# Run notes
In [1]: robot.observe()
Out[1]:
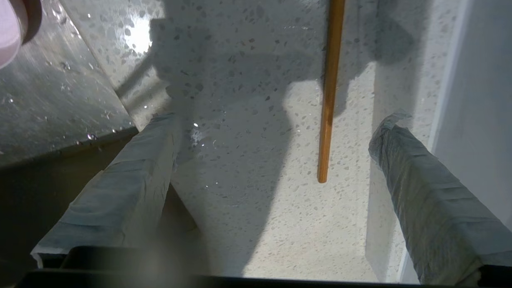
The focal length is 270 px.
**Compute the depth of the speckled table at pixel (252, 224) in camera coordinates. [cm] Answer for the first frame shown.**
Approximately 24.4 centimeters

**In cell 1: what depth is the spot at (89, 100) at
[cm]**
Approximately 36.0 centimeters

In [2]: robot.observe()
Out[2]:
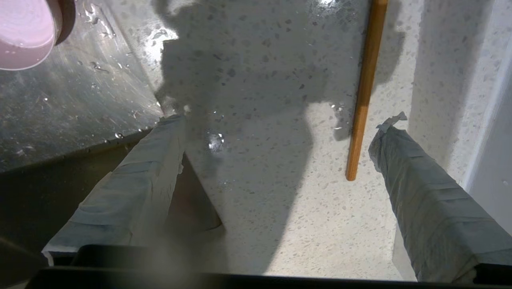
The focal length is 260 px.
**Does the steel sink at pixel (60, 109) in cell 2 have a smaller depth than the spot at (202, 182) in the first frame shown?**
No

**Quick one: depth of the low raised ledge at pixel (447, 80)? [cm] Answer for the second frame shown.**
Approximately 13.7 centimeters

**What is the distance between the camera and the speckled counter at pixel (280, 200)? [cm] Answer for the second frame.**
Approximately 21.1 centimeters

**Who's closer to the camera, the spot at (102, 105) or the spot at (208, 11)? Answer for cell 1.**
The spot at (208, 11)

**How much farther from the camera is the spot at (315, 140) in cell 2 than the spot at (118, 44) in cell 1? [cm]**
4.4 centimeters

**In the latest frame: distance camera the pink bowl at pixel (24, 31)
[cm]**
Approximately 29.6 centimeters

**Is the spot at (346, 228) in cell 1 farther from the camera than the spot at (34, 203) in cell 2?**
No

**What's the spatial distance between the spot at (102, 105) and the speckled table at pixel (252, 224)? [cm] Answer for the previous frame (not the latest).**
Approximately 27.1 centimeters

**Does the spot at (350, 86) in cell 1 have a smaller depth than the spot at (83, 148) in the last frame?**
Yes

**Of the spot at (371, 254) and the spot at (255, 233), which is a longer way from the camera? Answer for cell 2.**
The spot at (371, 254)

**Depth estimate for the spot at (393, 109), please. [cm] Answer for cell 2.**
Approximately 17.5 centimeters

